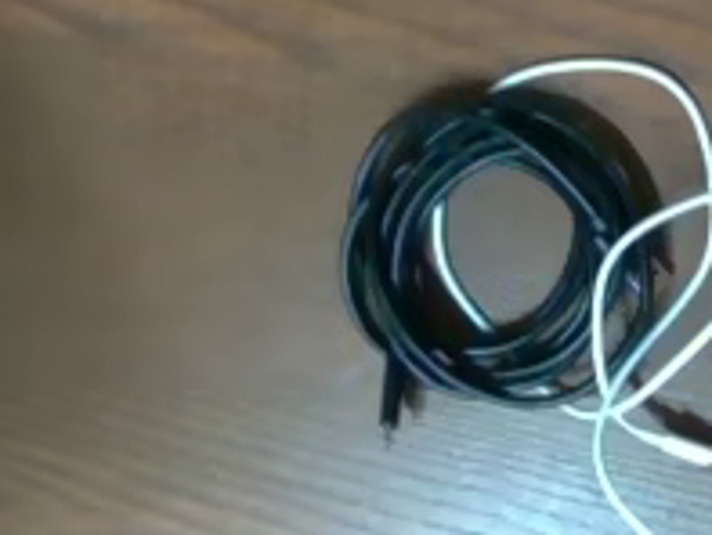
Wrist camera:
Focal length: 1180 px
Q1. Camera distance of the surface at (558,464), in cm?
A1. about 40 cm

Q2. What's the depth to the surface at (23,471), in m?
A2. about 0.48 m

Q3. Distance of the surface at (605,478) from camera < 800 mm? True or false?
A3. true

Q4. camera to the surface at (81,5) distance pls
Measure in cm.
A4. about 46 cm

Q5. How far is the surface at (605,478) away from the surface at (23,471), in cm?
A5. about 23 cm

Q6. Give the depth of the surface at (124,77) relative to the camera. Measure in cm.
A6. about 45 cm

